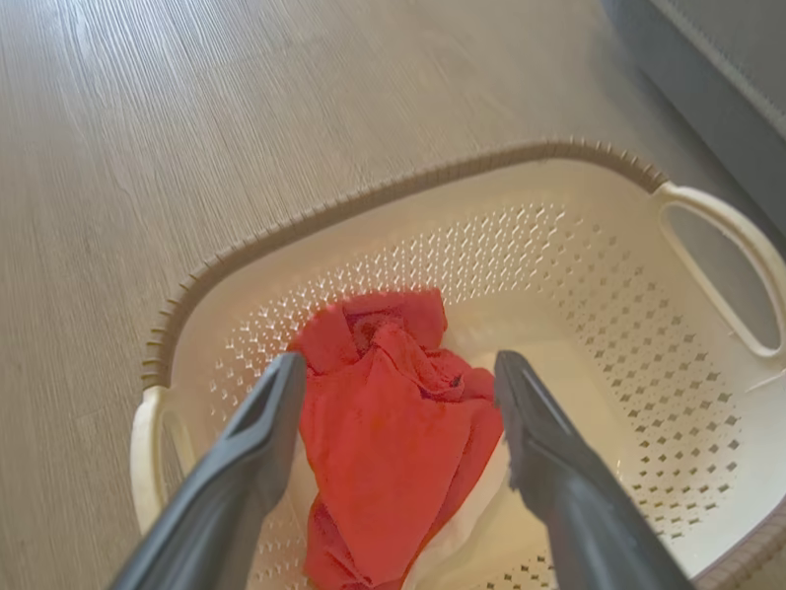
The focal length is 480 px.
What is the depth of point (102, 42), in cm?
53.2
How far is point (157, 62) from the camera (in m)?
0.522
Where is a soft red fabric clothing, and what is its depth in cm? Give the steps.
Pixel: (401, 428)
Edges: (391, 293), (408, 570)
Apparent span = √((408 − 391)² + (570 − 293)²) = 278 px
Physical span ≈ 16.3 cm
Depth = focal length × physical span ÷ apparent span = 480 × 16.3 ÷ 278 = 28.1 cm
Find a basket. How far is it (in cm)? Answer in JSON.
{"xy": [529, 229], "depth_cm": 30.7}
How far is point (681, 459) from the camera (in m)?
0.292
